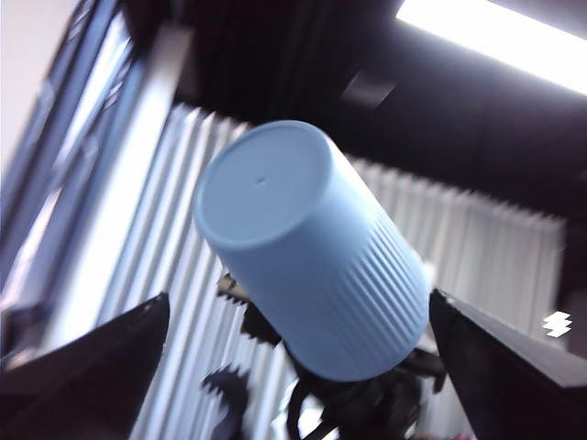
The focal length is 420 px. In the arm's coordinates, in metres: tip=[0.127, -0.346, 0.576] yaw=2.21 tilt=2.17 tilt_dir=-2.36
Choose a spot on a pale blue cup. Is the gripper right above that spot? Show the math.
Pale blue cup: at (288, 214)
Spot straight below the gripper: (300, 304)
Gap right in the image ≈ -0.010 m
Gap up in the image ≈ 0.006 m
Image right, in the arm's axes = (cos(yaw), sin(yaw)) = (cos(2.21), sin(2.21)) = (-0.597, 0.803)
Image up, in the arm's axes = (-sin(yaw), cos(yaw)) = (-0.803, -0.597)
Move = gap right × image right + gap up × image up = -0.010 × (-0.597, 0.803) + 0.006 × (-0.803, -0.597) = (0.001, -0.012) m
New position = tip + move = (0.127, -0.346) + (0.001, -0.012) = (0.128, -0.358) m
Length of the move = √(0.001² + (-0.012)²) = 0.012 m
Lined up (within 0.02 m)? 0.012 < 0.02, so yes
